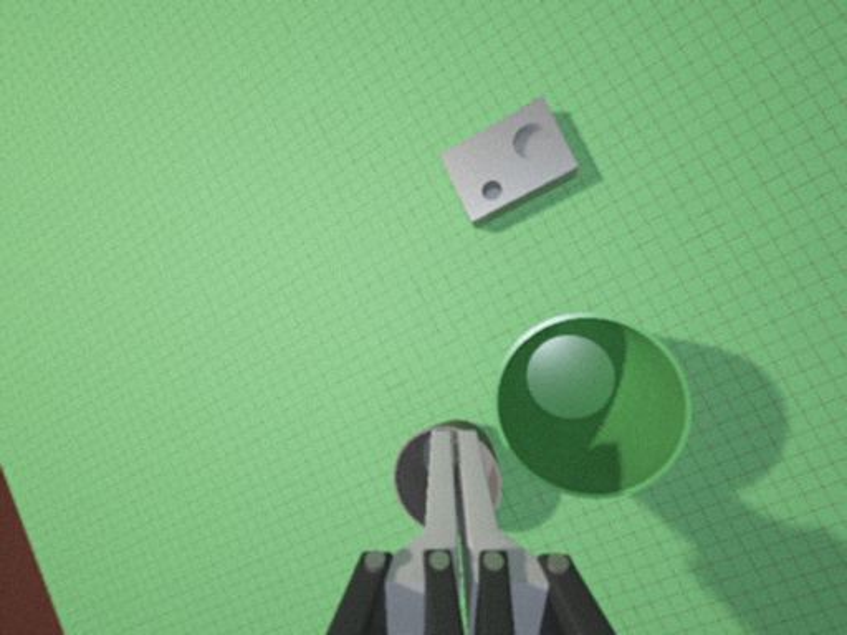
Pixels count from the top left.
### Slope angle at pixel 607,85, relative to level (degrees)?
Approx. 0°

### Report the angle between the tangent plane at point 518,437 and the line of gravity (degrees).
Approx. 4°

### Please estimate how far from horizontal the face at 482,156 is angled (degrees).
Approx. 0°

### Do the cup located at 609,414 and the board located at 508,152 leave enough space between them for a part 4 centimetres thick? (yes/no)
Yes

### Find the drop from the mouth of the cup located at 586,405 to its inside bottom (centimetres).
Approx. 7 centimetres

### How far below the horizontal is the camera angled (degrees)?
Approx. 76°

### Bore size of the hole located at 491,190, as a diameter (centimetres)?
Approx. 1 centimetre

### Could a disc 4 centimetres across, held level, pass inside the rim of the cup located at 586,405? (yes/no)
Yes

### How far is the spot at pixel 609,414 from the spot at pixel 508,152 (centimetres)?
Approx. 15 centimetres

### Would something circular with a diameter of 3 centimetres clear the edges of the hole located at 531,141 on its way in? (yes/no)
No

